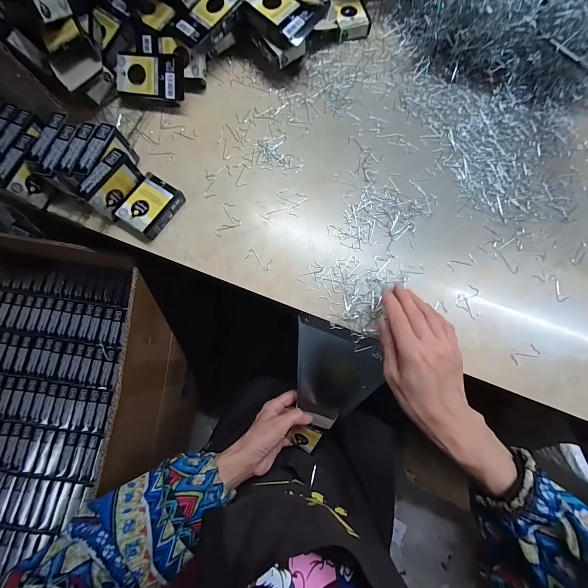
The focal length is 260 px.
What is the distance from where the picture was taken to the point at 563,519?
20.9 cm

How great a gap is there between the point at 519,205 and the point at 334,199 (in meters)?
0.254

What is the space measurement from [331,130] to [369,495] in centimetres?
56.1

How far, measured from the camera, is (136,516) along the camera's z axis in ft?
0.931

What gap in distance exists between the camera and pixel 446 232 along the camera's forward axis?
1.156 ft

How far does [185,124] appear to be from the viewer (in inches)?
15.25

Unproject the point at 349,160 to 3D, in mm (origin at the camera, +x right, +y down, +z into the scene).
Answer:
(79, -190, 375)

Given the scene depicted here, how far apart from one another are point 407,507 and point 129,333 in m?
1.078

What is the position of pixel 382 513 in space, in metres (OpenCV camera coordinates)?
(0.141, 0.350, 0.419)

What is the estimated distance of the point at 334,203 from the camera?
360 millimetres

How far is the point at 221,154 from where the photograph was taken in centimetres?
37.6

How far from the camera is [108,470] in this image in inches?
13.54

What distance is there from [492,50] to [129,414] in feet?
2.383

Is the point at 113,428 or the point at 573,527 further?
the point at 113,428

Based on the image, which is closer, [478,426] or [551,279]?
[478,426]

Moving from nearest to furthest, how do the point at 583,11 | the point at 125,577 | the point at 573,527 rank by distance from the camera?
the point at 573,527, the point at 125,577, the point at 583,11

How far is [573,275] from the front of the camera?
1.106 ft

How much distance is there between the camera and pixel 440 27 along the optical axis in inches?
14.36

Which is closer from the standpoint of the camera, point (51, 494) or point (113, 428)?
point (113, 428)

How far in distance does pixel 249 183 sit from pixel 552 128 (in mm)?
450

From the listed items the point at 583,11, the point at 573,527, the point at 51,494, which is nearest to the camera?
the point at 573,527

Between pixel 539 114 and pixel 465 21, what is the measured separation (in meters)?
0.171

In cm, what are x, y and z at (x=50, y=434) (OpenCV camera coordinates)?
(-43.0, 24.8, 46.5)
